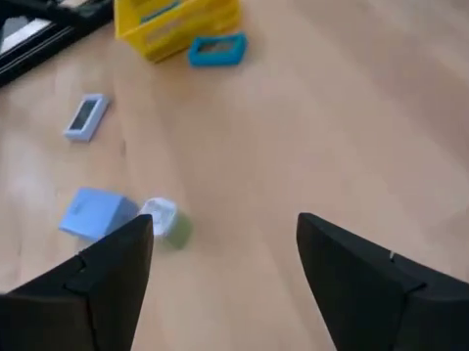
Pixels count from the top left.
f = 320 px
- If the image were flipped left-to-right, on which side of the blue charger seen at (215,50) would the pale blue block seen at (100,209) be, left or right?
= right
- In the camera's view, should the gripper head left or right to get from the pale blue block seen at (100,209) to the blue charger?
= right
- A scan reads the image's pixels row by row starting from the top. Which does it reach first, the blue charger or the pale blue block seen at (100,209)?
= the blue charger
